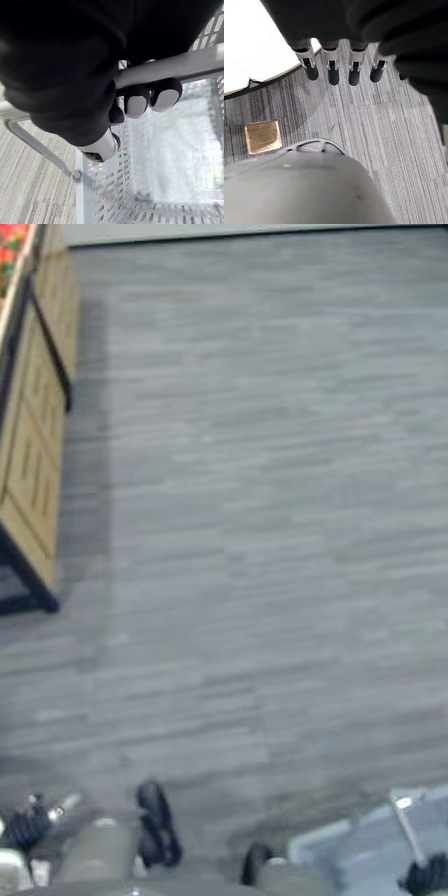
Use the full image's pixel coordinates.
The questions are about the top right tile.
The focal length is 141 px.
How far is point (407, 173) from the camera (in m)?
0.672
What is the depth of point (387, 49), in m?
0.067
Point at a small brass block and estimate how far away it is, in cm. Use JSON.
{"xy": [263, 137], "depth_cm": 46.7}
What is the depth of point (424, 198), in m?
0.678
